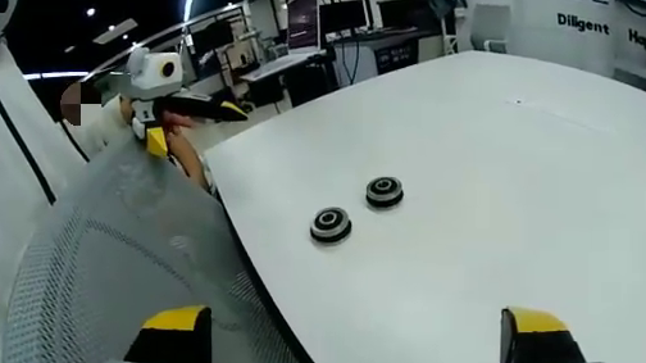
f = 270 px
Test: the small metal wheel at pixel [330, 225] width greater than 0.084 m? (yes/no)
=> no
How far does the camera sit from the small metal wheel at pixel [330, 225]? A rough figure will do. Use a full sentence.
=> From the viewpoint of this photo, the small metal wheel at pixel [330, 225] is 0.28 m away.
